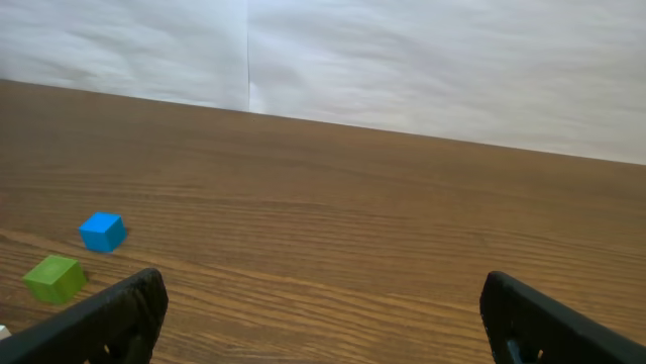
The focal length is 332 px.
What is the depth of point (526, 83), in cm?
54.3
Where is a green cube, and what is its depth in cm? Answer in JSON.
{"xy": [55, 279], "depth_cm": 25.8}
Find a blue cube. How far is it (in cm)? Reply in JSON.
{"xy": [102, 231], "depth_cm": 31.1}
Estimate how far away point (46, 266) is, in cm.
26.7
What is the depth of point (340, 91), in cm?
60.1
